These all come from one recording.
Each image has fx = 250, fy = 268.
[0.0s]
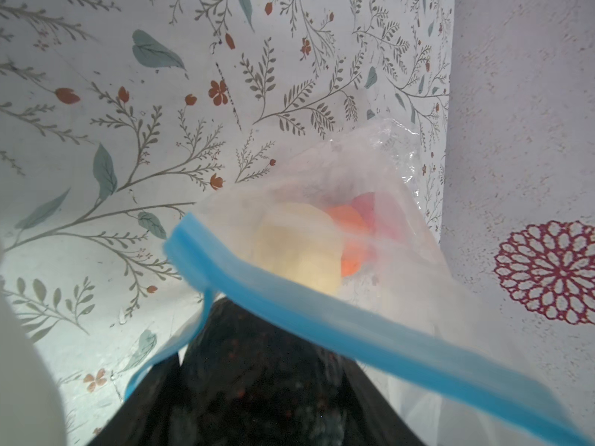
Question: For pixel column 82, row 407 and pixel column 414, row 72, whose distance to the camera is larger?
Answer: pixel column 414, row 72

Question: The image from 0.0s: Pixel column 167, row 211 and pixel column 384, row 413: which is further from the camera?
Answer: pixel column 167, row 211

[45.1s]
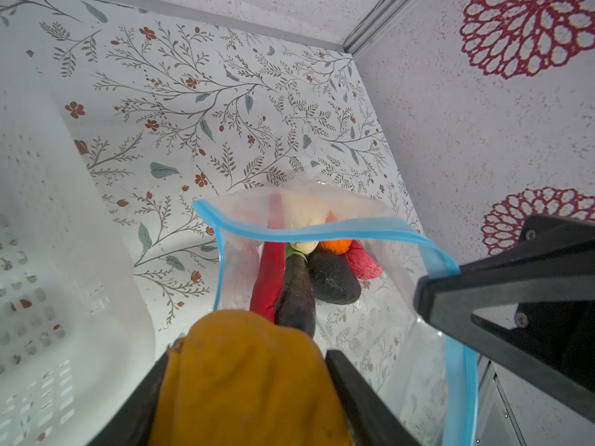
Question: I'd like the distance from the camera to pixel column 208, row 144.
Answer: 31.1 cm

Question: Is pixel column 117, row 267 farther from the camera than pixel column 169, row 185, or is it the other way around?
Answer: pixel column 169, row 185

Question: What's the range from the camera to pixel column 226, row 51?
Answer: 37.5 cm

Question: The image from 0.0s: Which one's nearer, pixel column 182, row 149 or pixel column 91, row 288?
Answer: pixel column 91, row 288

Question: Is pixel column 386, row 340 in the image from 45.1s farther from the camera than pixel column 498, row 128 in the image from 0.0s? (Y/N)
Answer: N

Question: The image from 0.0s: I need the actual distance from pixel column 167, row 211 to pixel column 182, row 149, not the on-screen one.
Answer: 4.1 cm

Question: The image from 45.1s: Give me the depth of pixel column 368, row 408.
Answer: 7.0 cm

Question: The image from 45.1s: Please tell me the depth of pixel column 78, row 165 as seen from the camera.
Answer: 12.8 cm

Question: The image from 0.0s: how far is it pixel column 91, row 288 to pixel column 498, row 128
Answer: 66.2 cm

